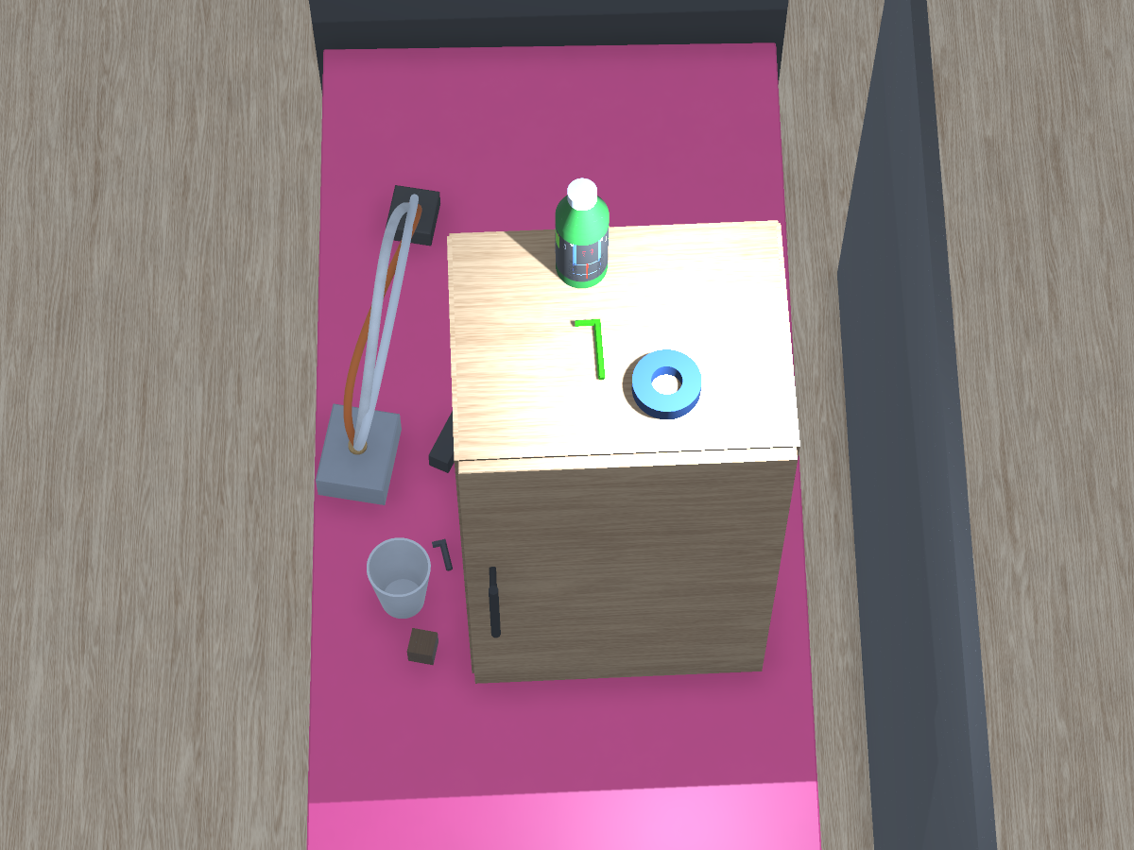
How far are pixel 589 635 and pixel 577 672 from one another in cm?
12.3

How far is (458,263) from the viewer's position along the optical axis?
120.66 inches

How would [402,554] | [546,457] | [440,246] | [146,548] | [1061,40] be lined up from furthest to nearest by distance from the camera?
[1061,40] > [146,548] > [440,246] > [402,554] > [546,457]

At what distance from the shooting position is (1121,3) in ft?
15.560

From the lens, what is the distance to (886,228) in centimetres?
386.6

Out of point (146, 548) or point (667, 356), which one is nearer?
point (667, 356)

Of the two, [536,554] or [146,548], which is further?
[146,548]

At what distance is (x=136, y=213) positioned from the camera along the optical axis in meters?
4.577

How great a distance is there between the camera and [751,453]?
297.1 centimetres

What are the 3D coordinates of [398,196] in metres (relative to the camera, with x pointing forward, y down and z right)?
(3.761, -0.292, -0.216)

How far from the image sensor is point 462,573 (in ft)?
11.730

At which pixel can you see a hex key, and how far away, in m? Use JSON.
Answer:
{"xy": [444, 552], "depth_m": 3.579}

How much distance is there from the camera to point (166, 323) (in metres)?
4.495

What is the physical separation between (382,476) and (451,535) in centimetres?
11.2

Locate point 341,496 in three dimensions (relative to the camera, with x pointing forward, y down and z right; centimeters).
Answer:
(361.0, 8.8, -27.7)

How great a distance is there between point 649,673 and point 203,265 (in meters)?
1.337

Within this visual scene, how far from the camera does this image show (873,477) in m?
4.070

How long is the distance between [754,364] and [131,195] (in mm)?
1825
